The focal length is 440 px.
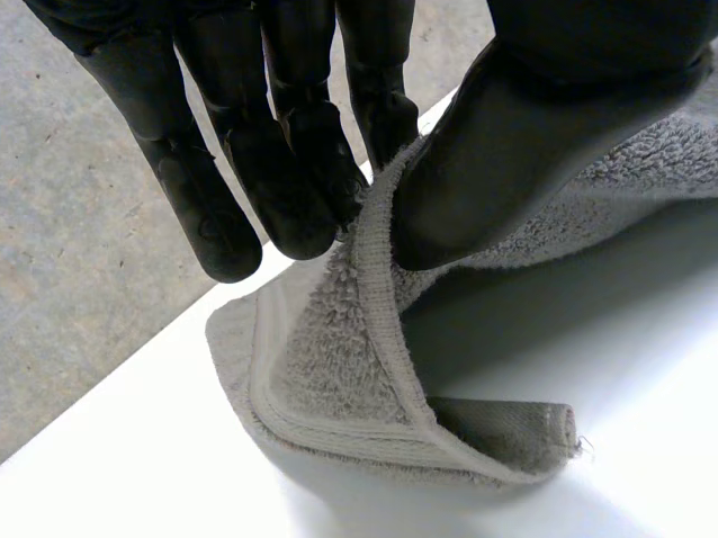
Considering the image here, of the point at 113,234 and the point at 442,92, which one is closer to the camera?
the point at 113,234

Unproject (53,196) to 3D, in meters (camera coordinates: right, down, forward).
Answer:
(-0.360, -0.086, 0.517)

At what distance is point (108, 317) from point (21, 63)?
304 millimetres

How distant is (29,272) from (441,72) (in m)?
0.711

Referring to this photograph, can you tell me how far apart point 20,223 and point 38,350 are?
5.96 inches

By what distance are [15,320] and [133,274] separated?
0.134m

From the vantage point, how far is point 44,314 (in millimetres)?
523

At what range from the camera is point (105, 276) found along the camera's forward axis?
55.3 centimetres

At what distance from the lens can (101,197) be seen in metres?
0.543

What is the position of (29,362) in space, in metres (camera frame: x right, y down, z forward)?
(-0.391, 0.112, 0.519)

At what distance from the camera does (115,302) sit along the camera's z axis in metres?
0.561

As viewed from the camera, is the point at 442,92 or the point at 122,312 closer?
the point at 122,312

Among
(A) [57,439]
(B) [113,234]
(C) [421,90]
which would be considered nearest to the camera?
(A) [57,439]

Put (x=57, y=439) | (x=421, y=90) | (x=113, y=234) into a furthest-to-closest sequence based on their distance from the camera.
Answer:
(x=421, y=90)
(x=113, y=234)
(x=57, y=439)

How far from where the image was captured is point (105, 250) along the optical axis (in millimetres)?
550

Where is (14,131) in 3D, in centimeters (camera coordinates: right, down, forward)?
(-38.6, -15.5, 49.3)

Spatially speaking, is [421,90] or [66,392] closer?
[66,392]

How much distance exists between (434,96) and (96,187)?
57.0 cm

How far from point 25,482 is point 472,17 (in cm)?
96.2

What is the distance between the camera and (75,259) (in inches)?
21.06

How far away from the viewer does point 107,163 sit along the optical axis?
543 millimetres

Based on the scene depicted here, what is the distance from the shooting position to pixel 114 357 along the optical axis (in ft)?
1.852

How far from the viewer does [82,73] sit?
52.2cm
